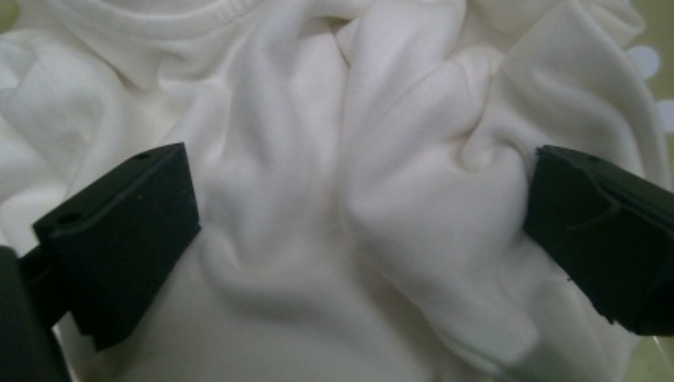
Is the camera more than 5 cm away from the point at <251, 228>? yep
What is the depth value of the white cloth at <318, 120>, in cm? I'd estimate 9.0 cm.
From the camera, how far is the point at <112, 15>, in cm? About 8.9 cm from the camera.
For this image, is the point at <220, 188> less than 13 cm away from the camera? yep
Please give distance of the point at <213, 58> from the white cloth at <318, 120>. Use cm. Estimated: 3.6 cm.
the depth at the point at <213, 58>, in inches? 3.8 in from the camera.
